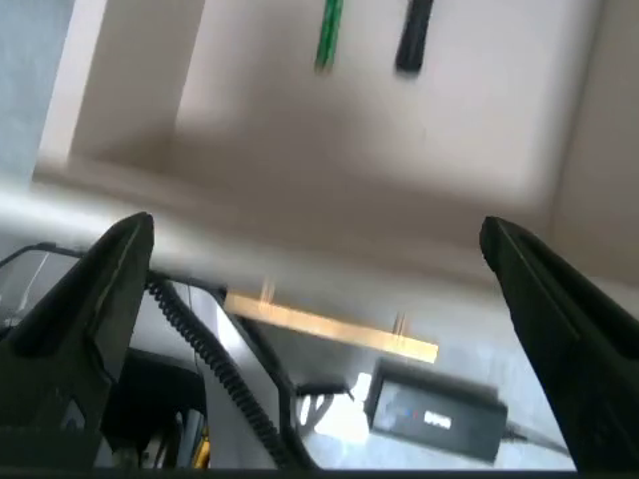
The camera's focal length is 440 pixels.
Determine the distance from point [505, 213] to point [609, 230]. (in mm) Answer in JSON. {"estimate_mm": 84}
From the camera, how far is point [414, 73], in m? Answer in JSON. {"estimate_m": 0.341}
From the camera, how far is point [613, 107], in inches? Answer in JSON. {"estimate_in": 11.9}
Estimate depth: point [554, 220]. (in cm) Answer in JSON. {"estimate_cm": 34.3}
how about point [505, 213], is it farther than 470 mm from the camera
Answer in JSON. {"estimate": false}
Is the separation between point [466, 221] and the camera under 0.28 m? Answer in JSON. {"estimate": false}
